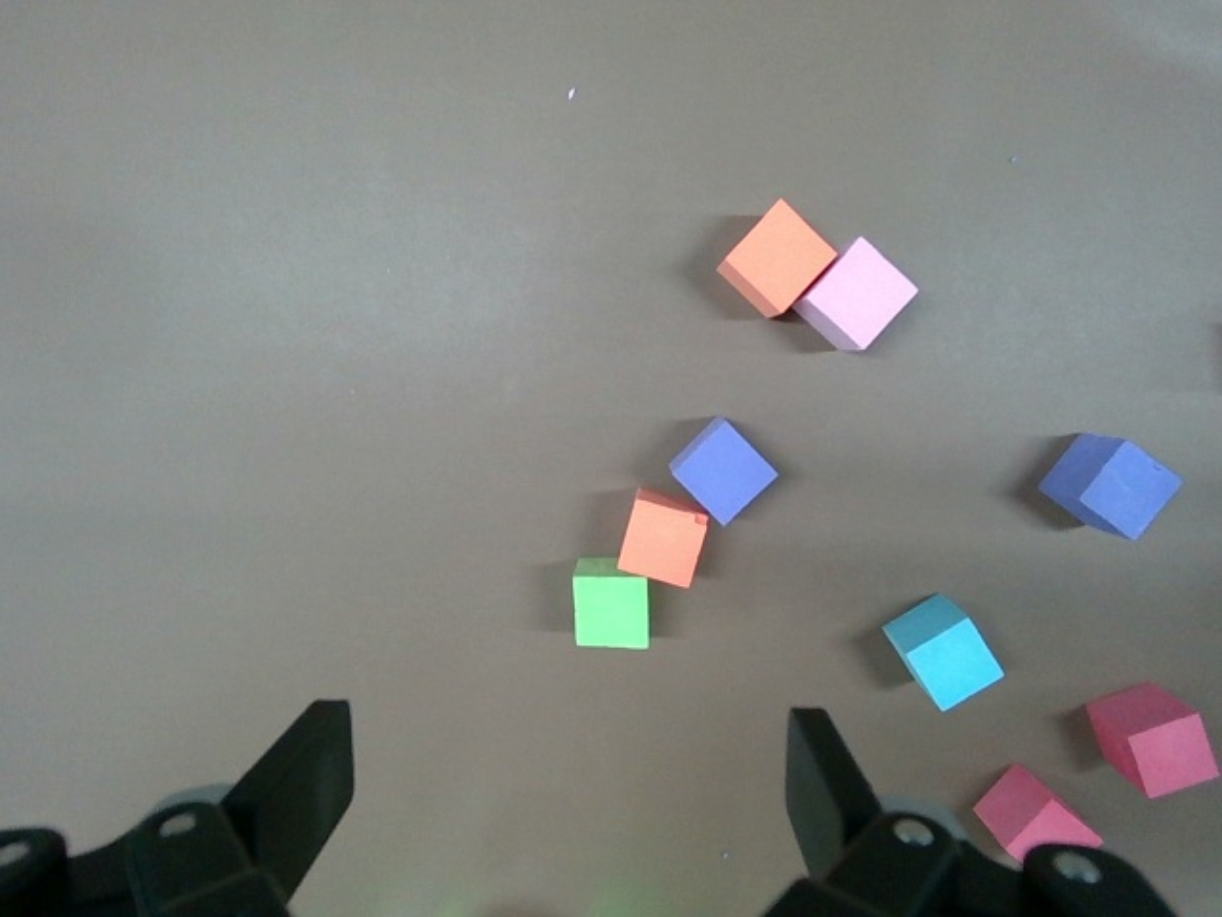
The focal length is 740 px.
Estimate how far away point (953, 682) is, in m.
0.599
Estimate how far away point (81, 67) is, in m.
0.599
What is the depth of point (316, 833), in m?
0.135
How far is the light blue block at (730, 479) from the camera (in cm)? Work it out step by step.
Physical size: about 6.4 cm
Endpoints: (694, 441), (751, 501)
Size in pixels = sqrt((751 - 694)^2 + (501 - 441)^2) = 83 px
Depth = focal length * physical size / size in pixels = 740 * 6.4 / 83 = 57.1 cm
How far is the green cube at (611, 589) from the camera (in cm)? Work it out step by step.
Physical size: about 7.3 cm
Endpoints: (611, 558), (611, 646)
Size in pixels = 646 - 558 = 88 px
Depth = focal length * physical size / size in pixels = 740 * 7.3 / 88 = 61.4 cm
